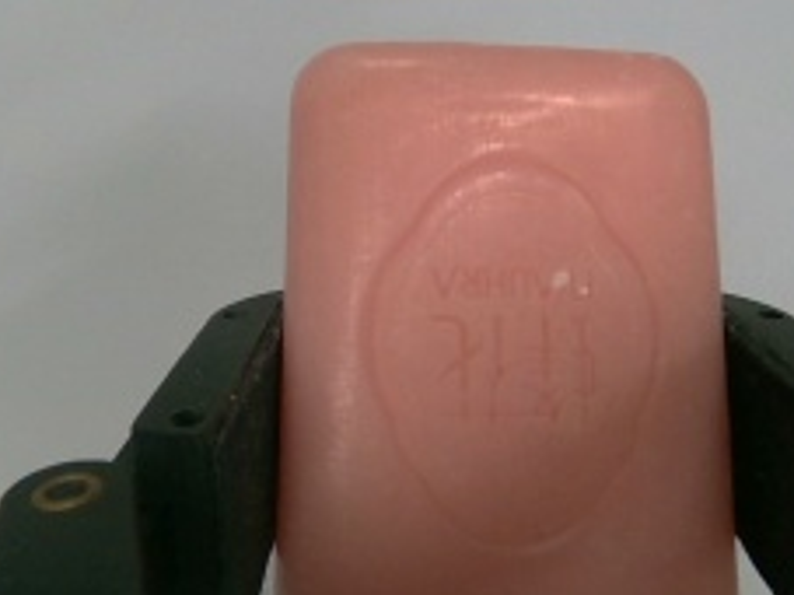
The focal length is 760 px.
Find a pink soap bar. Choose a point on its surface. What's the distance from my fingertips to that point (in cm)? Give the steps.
Where the fingertips would meet: at (477, 355), depth ≈ 11.4 cm
Pink soap bar: at (508, 565), depth ≈ 8.0 cm
Ahead = object depth - fingertip depth = 8.0 - 11.4 = -3.4 cm
Right of the fingertips ≈ 0.0 cm
Down from the fingertips ≈ 2.0 cm
Total distance = √(ahead² + right² + down²) = √((-3.4)² + 0.0² + 2.0²) = 3.9 cm
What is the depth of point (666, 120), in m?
0.088
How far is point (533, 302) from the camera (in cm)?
8.3
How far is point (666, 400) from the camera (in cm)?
8.3
